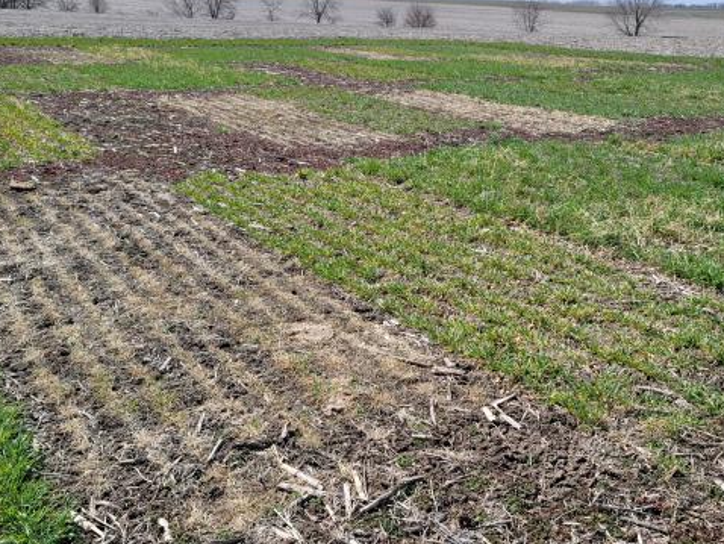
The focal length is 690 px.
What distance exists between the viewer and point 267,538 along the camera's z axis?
4.30 m

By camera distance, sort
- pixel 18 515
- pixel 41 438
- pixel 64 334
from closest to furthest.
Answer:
pixel 18 515 → pixel 41 438 → pixel 64 334

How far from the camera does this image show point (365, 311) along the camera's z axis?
739 cm

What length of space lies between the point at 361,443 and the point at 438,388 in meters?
1.02

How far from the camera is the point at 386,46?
46073 mm

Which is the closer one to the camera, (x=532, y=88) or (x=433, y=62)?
(x=532, y=88)

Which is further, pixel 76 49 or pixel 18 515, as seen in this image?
pixel 76 49

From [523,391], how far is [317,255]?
3817mm

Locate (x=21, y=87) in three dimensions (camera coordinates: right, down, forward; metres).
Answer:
(-10.45, -5.70, 22.57)

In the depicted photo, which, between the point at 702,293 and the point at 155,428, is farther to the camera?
the point at 702,293

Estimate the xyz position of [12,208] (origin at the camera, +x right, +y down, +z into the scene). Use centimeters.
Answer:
(-515, -94, 1079)

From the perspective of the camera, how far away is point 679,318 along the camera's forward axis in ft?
23.1

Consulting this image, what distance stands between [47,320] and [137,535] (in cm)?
342

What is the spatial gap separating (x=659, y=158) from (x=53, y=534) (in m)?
13.7

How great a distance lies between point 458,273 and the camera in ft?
27.4

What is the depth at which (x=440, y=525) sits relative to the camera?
434 cm

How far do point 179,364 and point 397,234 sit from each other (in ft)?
14.0

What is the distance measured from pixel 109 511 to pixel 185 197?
24.8 feet

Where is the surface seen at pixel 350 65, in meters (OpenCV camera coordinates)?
(-0.48, -9.61, 32.65)

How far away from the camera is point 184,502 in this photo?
4640mm

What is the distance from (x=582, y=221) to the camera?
994 centimetres

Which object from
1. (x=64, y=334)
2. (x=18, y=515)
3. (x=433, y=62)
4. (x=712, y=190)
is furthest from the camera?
(x=433, y=62)

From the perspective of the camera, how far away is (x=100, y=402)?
5722 millimetres
